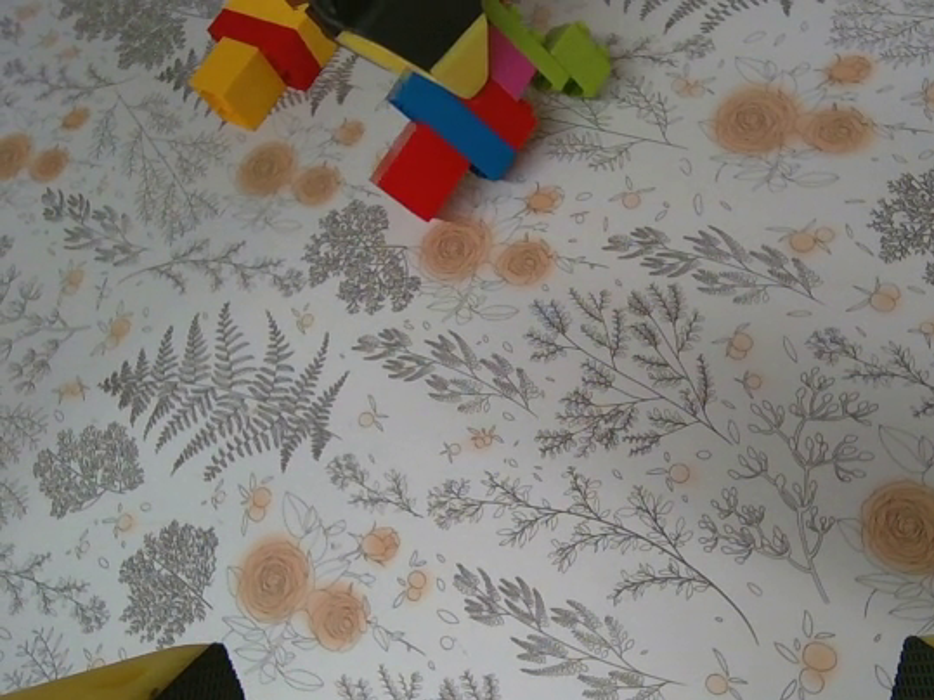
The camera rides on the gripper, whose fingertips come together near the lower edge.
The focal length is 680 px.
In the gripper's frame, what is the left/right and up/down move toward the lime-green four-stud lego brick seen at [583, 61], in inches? Right by 0.5 in, up by 3.6 in.
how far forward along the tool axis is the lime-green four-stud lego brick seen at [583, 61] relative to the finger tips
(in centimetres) 33.4 cm.
